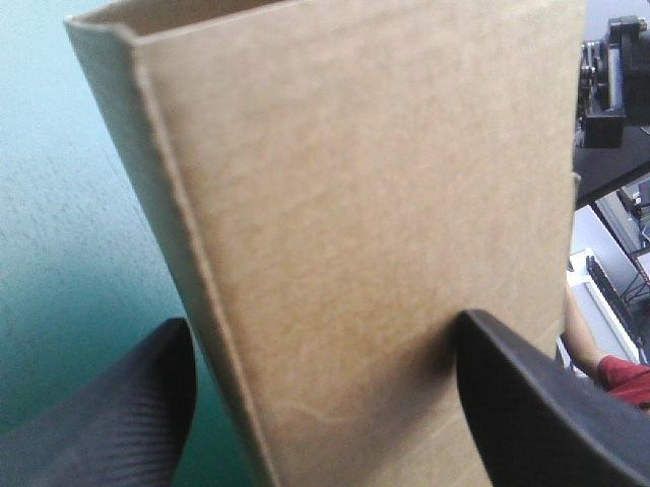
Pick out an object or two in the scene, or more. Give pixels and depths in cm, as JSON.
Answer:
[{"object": "wall", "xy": [355, 203], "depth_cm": 9.0}]

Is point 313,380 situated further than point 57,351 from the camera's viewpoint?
No

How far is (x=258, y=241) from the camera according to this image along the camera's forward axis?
3.15 inches

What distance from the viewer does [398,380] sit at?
114mm

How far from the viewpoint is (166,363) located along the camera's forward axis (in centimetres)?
9.9

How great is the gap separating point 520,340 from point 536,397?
2.0 cm

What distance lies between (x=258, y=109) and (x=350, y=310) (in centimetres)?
4.5

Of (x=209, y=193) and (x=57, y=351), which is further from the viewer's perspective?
(x=57, y=351)

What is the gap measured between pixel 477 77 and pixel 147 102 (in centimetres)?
6.5

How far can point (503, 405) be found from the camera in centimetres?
9.4

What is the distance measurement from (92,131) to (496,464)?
1.259ft

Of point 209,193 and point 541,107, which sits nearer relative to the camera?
point 209,193

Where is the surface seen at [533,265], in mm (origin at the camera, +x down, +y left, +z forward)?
(13, -58, 138)

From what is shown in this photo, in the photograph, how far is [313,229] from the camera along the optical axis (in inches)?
3.37

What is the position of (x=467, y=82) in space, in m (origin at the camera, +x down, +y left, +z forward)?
(-0.027, -0.029, 0.098)

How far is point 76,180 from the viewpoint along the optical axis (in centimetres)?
37.1

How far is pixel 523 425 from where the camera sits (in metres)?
0.086

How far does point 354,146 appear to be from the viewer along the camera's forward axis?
0.281 feet
